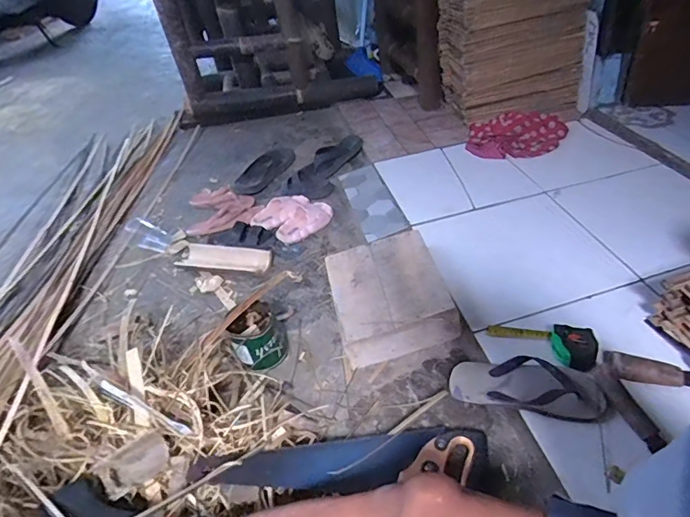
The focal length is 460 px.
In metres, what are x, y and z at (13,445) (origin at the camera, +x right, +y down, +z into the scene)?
(-0.545, 0.315, 0.865)

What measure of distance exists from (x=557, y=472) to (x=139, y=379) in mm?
704

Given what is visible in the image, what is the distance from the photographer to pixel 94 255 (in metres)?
1.352

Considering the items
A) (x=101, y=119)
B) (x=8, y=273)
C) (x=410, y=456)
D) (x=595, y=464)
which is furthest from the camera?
(x=101, y=119)

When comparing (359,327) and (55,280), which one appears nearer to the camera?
(359,327)

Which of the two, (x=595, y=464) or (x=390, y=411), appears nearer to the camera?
(x=595, y=464)

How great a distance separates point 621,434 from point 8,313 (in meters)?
1.282

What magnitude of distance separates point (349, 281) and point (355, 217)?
1.093 ft

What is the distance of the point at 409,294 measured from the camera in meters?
0.915

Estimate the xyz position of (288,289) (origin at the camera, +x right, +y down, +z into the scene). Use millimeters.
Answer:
(-131, 75, 1145)

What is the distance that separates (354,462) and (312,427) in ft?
0.422

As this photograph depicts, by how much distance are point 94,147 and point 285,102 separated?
0.720 m

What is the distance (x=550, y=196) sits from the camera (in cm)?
116.7

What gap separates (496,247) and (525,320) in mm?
235

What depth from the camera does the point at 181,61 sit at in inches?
66.88

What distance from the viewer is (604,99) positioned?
4.696 feet

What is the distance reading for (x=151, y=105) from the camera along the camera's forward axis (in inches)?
85.24

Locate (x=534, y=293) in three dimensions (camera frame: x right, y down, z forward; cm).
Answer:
(41.2, 7.7, 94.1)

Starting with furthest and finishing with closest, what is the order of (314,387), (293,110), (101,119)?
(101,119), (293,110), (314,387)

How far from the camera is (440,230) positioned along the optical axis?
43.33 inches

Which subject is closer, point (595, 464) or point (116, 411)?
point (595, 464)

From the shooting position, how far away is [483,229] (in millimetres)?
1103

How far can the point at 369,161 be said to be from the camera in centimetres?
151.0
